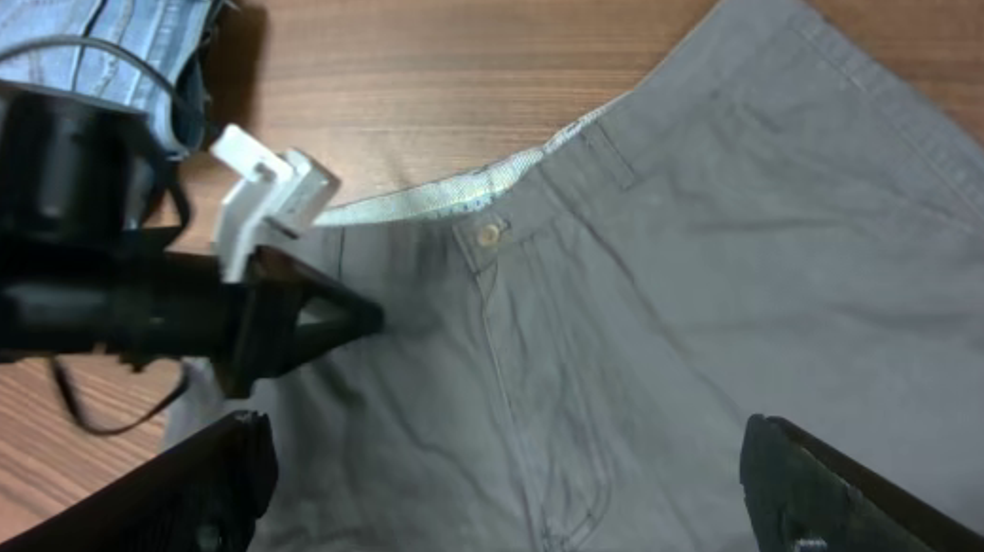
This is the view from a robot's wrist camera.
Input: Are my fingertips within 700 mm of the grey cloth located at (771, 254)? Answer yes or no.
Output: Yes
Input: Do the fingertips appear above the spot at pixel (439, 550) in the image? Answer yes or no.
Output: Yes
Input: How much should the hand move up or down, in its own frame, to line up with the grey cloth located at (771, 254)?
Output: Down: 88 mm
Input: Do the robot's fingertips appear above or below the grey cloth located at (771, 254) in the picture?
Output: Below
